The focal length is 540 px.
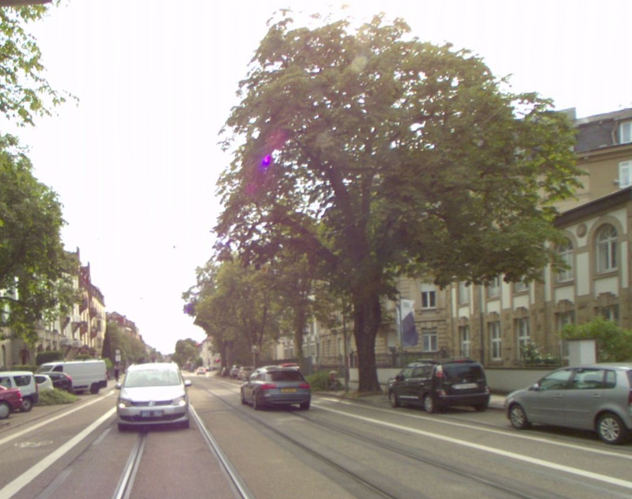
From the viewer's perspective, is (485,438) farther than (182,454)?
Yes

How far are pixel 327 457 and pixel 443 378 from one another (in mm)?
8466

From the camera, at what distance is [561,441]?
1228 centimetres

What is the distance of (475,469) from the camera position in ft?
28.2

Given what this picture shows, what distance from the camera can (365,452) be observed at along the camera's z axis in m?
9.96

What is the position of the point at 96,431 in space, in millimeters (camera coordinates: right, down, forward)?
(-5683, 4667, 12895)

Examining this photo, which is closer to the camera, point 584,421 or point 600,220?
point 584,421

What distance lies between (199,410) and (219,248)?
1028 cm

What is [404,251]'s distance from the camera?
77.9 ft

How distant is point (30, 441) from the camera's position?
1099 centimetres

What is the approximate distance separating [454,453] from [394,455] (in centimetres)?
104

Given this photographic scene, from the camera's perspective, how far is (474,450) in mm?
10512

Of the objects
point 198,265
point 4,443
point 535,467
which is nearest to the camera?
point 535,467

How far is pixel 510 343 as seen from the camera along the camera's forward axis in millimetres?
33539

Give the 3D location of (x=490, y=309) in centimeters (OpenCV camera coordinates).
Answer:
(959, 375, 3567)

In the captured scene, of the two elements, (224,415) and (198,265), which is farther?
(198,265)

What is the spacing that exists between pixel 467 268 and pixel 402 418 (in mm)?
6522

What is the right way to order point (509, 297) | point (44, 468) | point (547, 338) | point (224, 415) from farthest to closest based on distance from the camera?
point (509, 297)
point (547, 338)
point (224, 415)
point (44, 468)

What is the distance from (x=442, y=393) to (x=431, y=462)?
8042mm

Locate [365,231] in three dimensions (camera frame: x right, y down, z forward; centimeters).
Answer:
(187, -68, 2618)

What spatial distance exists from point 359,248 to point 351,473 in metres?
17.5

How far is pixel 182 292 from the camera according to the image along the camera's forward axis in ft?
228

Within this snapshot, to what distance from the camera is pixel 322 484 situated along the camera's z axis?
23.7 ft
